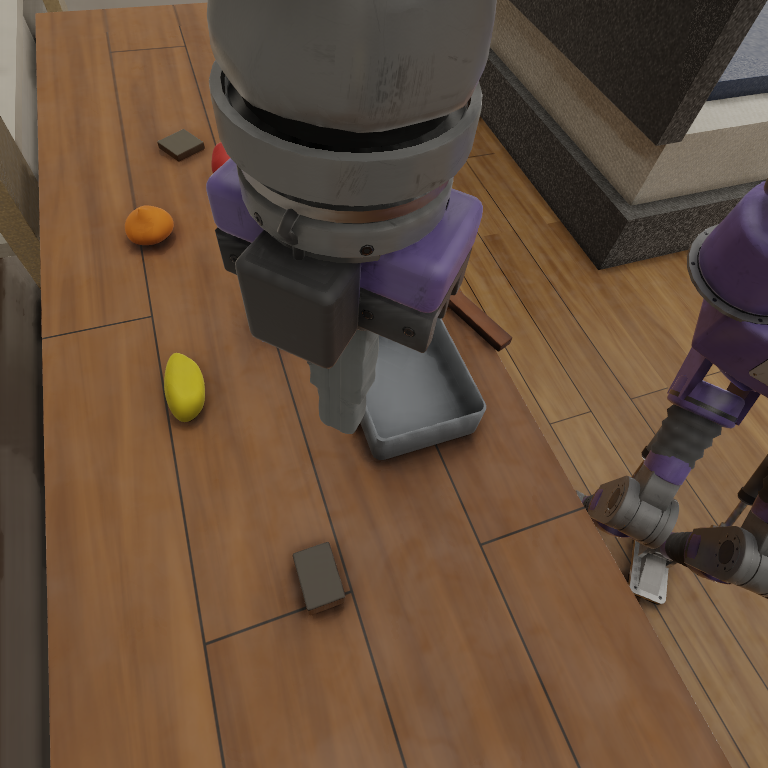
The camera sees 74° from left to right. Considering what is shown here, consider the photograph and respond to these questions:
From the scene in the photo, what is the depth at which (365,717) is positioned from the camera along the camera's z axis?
1.353ft

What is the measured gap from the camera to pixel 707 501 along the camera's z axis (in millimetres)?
1369

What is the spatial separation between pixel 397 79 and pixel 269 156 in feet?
0.112

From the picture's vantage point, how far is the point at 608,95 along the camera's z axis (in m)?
1.544

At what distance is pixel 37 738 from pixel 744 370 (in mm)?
1311

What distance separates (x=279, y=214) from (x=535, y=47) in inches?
87.48

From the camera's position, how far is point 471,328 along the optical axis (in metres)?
0.638

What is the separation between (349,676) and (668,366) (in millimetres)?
1524

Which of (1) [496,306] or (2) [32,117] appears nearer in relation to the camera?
(1) [496,306]

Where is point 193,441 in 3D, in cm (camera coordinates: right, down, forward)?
(-19.6, 5.9, 52.8)

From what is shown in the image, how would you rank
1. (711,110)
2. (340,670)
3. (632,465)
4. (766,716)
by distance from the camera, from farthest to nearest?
1. (711,110)
2. (632,465)
3. (766,716)
4. (340,670)

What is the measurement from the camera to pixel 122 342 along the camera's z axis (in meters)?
0.586

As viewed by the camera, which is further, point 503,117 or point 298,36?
point 503,117

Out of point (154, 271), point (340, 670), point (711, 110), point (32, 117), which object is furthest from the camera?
point (32, 117)

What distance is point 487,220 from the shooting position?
1908 mm

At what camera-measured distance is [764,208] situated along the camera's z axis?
60.7cm

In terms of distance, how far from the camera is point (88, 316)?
23.68 inches

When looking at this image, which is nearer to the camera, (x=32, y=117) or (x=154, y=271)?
(x=154, y=271)

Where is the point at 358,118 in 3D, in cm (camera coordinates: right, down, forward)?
(-0.5, -5.4, 10.5)

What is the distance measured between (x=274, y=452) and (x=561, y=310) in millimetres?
1397

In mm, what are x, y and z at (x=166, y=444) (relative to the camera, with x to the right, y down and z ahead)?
(-222, 62, 524)

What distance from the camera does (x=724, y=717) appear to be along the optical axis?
1.101 meters

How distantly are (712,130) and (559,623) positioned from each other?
5.346 feet
